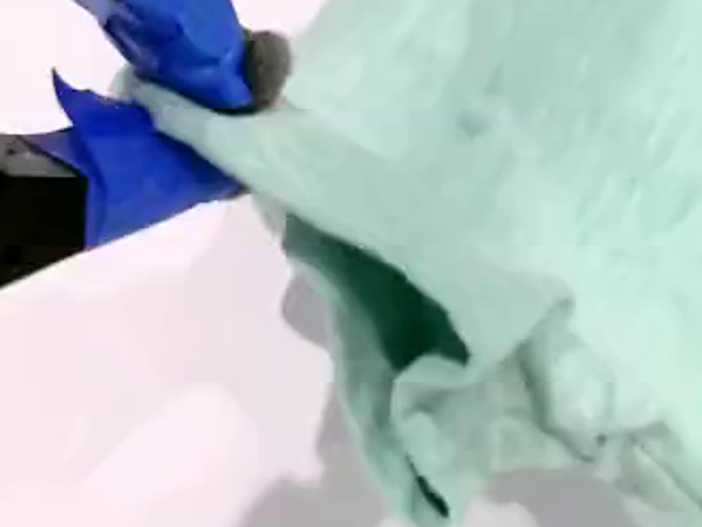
How far does the camera sit from the surface at (x=13, y=308)? (in centimetres) Digits only. -> 25
Okay, the surface at (x=286, y=493) versus the surface at (x=16, y=116): which one's closer to the camera? -> surface at (x=286, y=493)
closer to camera: the surface at (x=67, y=385) or the surface at (x=536, y=519)? -> surface at (x=536, y=519)
